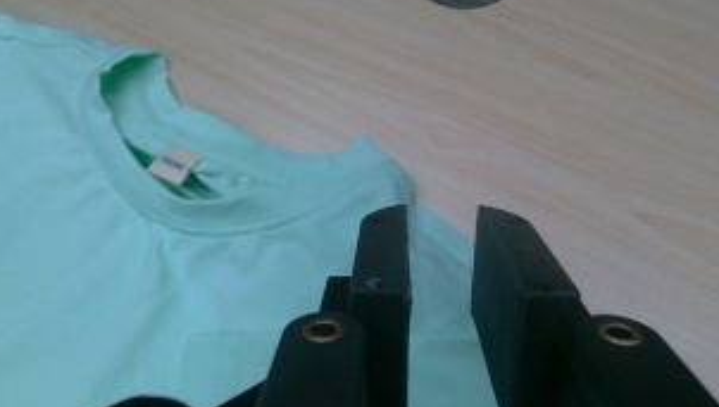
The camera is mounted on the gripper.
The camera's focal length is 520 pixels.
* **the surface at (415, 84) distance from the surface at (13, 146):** 17 centimeters
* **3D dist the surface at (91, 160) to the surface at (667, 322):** 22 centimeters
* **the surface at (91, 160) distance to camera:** 21 centimeters
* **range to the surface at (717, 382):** 14 centimeters
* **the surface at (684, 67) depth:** 21 centimeters
